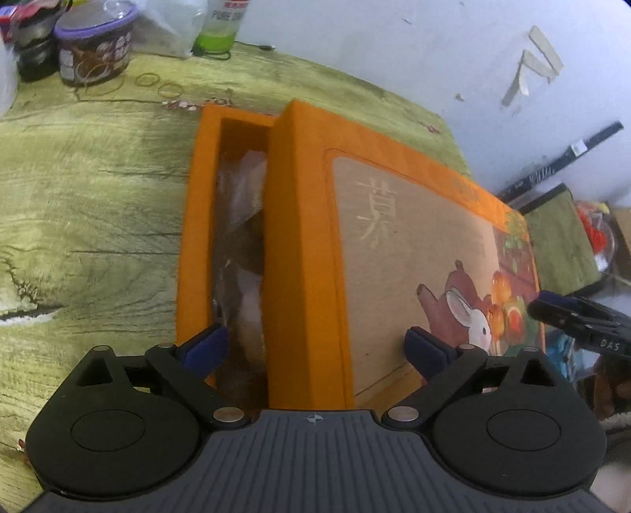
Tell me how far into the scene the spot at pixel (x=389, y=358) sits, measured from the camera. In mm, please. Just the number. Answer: 141
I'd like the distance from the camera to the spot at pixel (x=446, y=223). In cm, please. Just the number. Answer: 20.0
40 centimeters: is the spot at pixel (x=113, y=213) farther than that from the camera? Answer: no
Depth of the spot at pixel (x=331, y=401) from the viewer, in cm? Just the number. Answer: 11.8
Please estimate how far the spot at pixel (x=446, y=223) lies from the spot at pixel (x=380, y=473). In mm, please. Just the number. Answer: 189
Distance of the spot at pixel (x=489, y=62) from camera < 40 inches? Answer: yes
